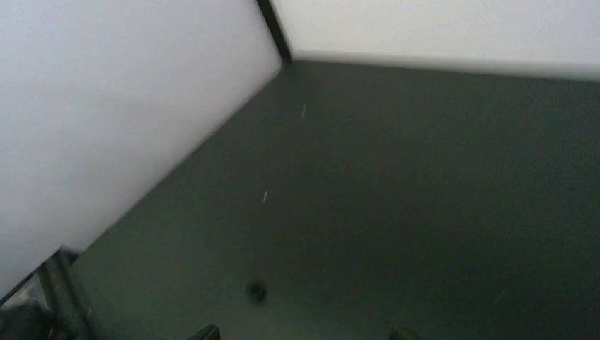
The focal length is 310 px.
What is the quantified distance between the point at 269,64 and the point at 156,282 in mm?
628

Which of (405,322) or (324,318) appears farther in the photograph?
(324,318)

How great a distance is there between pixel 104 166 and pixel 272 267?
0.449 metres

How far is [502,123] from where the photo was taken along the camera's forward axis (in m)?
0.430

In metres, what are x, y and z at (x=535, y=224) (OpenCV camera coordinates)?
(0.259, 0.058, 0.328)

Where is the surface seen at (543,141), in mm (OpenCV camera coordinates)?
(318, -38, 390)

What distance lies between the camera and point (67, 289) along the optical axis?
526 millimetres

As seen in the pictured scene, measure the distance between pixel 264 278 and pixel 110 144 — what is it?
453 millimetres

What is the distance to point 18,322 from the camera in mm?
338

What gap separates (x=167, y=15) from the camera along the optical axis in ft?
2.089

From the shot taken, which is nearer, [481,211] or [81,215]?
[481,211]

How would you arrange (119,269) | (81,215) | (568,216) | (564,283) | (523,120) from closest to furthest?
(564,283)
(568,216)
(523,120)
(119,269)
(81,215)

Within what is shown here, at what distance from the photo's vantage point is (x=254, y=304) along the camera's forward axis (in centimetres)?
38.5

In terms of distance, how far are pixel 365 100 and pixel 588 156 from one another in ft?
1.078

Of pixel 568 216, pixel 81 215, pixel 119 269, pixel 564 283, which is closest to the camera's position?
pixel 564 283

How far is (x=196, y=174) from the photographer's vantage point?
616 mm

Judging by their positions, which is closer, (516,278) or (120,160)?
(516,278)

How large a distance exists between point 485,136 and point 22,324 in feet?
2.024

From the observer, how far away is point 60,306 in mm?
503

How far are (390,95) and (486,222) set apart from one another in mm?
292

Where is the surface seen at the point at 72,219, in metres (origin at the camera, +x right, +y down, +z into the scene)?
(-0.454, 0.099, 0.615)

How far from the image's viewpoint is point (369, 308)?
1.092 feet

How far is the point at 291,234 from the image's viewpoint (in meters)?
0.436
